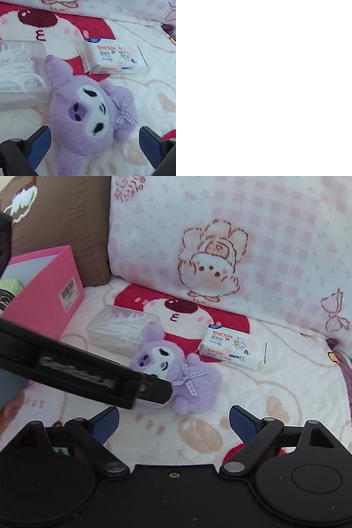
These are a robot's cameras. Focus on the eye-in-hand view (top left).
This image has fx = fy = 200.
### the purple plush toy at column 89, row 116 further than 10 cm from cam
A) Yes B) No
A

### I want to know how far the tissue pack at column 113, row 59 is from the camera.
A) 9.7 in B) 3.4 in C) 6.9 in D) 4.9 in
A

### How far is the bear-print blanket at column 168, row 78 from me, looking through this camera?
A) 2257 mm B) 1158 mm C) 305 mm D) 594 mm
C

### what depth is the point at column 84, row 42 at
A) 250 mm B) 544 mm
A

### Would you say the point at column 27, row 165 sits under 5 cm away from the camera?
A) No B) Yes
A

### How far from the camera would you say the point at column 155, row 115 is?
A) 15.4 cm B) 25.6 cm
B

